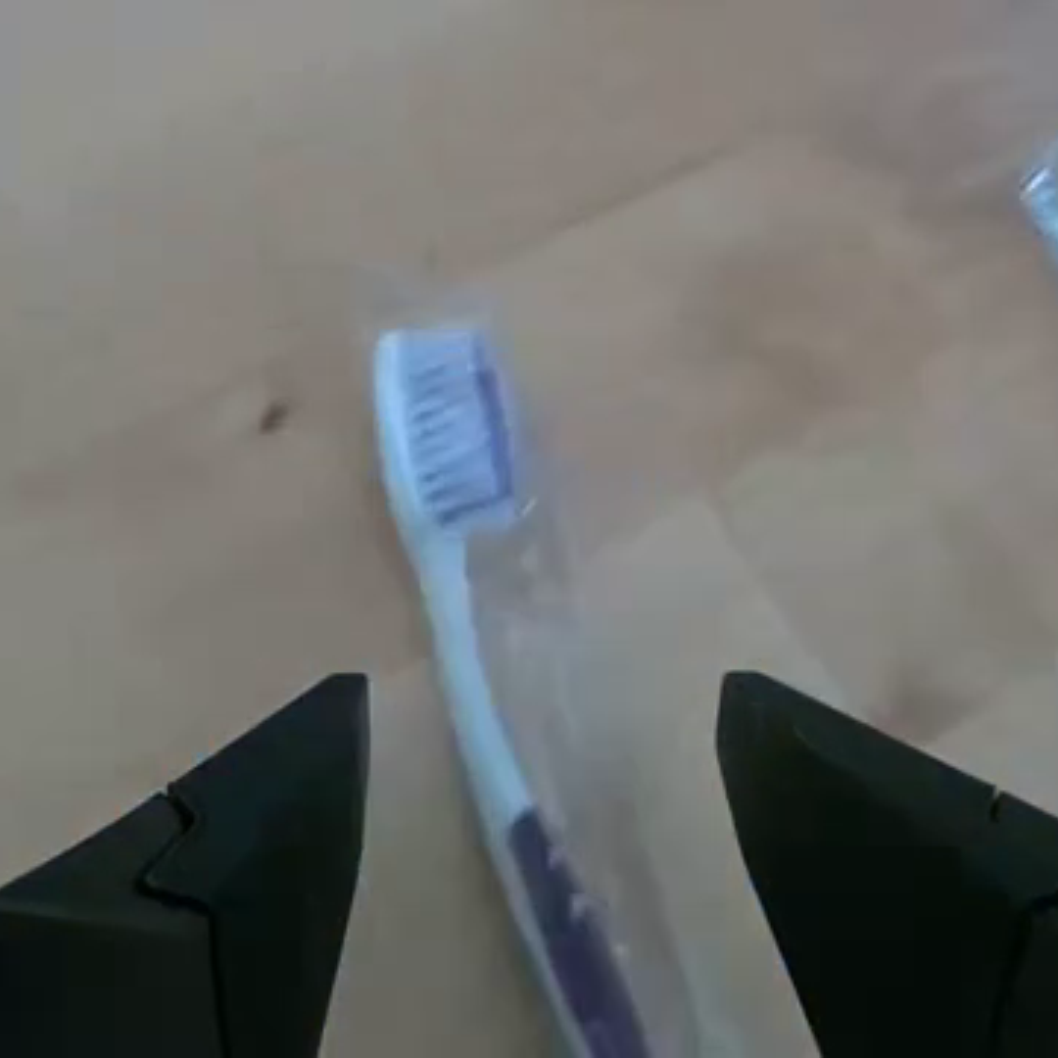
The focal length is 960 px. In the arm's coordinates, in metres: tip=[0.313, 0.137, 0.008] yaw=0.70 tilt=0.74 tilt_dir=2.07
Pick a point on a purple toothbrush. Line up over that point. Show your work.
Purple toothbrush: pixel (459, 559)
Spot straight below the gripper: (513, 723)
Gap right in the image ≈ -0.007 m
Gap up in the image ≈ 0.021 m
Image right, in the arm's axes = (cos(yaw), sin(yaw)) = (cos(0.70), sin(0.70)) = (0.765, 0.644)
Image up, in the arm's axes = (-sin(yaw), cos(yaw)) = (-0.644, 0.765)
Move = gap right × image right + gap up × image up = -0.007 × (0.765, 0.644) + 0.021 × (-0.644, 0.765) = (-0.019, 0.012) m
Goal = tip + move = (0.313, 0.137) + (-0.019, 0.012) = (0.294, 0.149) m
Length of the move = √((-0.019)² + 0.012²) = 0.022 m
Already lined up (within 0.02 m)? 0.022 ≥ 0.02, so no
